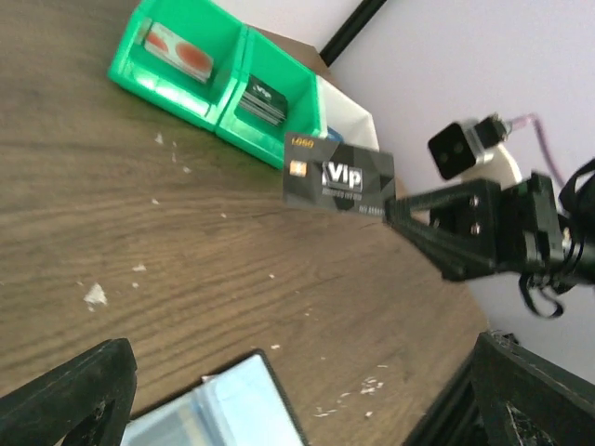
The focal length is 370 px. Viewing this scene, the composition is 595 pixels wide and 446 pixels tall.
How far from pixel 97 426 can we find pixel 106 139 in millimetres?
343

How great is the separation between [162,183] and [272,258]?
14.4 centimetres

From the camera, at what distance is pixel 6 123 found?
0.31 m

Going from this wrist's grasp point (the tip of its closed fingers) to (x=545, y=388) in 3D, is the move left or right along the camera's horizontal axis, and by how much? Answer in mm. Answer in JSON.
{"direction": "right", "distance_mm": 44}

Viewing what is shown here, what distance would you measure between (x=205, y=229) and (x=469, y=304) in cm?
51.4

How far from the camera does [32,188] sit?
29.3 cm

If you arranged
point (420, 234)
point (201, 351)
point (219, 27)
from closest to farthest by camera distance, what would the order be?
point (420, 234), point (201, 351), point (219, 27)

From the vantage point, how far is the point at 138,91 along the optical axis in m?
0.39

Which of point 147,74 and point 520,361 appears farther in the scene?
point 147,74

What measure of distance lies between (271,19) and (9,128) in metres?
0.56

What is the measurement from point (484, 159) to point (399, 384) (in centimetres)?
29.0

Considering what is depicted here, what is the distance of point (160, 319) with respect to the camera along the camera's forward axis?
0.994ft

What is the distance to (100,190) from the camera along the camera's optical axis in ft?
1.08

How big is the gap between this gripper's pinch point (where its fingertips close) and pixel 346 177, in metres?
0.17

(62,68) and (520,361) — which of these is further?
(62,68)

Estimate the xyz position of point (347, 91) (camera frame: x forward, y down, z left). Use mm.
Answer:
(866, -321, -110)

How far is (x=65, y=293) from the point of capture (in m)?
0.27

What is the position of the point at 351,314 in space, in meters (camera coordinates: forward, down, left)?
(0.452, 0.110, -0.063)

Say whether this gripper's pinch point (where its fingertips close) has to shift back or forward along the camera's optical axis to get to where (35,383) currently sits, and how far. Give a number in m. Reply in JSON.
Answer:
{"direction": "back", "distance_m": 0.025}

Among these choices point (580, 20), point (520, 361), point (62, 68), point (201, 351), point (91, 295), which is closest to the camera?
point (520, 361)

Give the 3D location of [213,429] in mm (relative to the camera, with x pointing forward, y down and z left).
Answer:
(274, 155, 67)

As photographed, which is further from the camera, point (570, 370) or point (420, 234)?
point (570, 370)

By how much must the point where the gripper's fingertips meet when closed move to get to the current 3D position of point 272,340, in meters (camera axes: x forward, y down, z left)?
(0.266, 0.079, 0.029)

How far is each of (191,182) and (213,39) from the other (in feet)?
0.79

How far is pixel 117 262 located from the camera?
305 mm

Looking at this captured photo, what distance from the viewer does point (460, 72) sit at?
27.43 inches

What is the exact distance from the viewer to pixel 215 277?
0.36 metres
